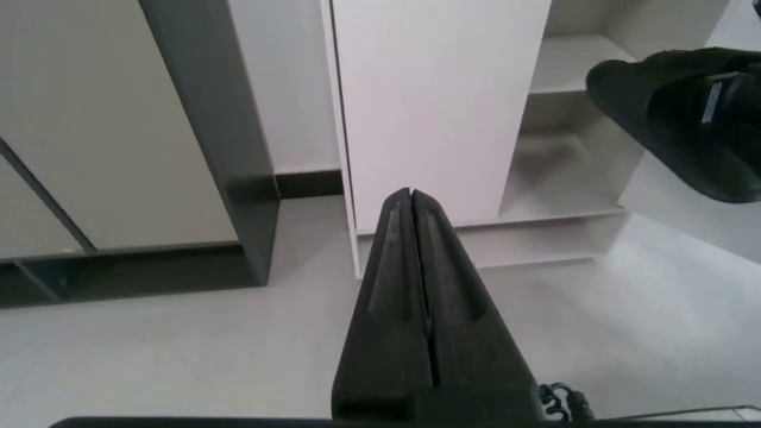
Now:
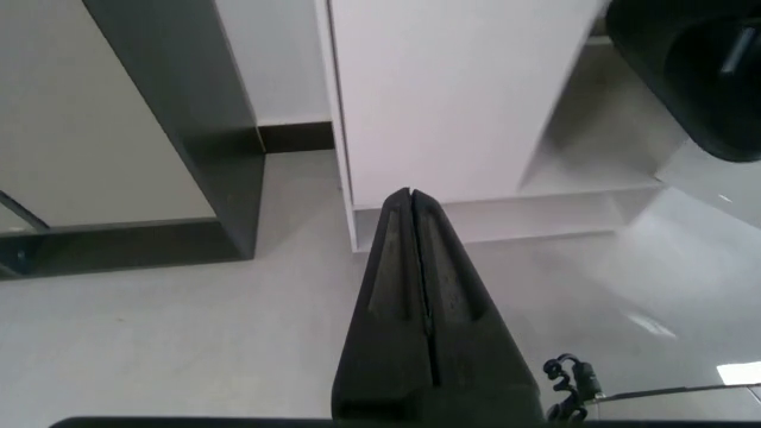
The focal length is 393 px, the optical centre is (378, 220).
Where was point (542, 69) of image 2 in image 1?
[503, 108]
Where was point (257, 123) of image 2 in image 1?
[274, 171]
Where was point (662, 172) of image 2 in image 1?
[623, 200]
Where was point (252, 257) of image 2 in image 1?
[266, 284]
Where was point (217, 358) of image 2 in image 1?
[230, 373]
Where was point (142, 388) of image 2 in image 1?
[160, 400]
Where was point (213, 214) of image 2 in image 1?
[236, 237]
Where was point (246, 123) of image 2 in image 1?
[265, 170]
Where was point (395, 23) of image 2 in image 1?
[385, 73]
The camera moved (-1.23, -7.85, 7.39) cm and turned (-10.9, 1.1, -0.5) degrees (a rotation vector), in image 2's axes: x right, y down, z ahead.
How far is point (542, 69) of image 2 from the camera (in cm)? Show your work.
In image 1: (503, 108)
Lens distortion: small
Corrected for the turn = (503, 108) rotated by (10.9, -1.1, 0.5) degrees = (505, 24)
Parallax in y = 24 - 69 = -45 px
Pixels from centre = 24 - 220 = -196 px
Depth = (focal length * move down - pixels from centre * move ahead) / parallax = (393 * (-7.85) - (-196) * 7.39) / (-45) = (-3085.05 - (-1448.44)) / (-45) = -1636.61 / (-45) = 36.4 cm
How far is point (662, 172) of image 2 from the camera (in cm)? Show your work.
In image 1: (623, 200)
Lens distortion: small
Corrected for the turn = (623, 200) rotated by (10.9, -1.1, 0.5) degrees = (620, 126)
Parallax in y = 126 - 172 = -46 px
Pixels from centre = 126 - 220 = -94 px
Depth = (focal length * move down - pixels from centre * move ahead) / parallax = (393 * (-7.85) - (-94) * 7.39) / (-46) = (-3085.05 - (-694.66)) / (-46) = -2390.39 / (-46) = 52.0 cm
